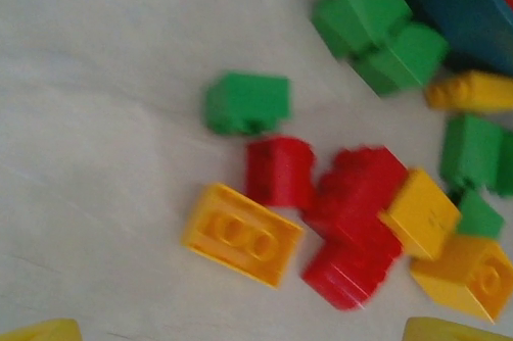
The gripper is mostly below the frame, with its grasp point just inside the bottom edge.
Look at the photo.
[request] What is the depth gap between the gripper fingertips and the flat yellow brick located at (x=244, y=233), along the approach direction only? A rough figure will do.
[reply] Roughly 0.09 meters ahead of the tips.
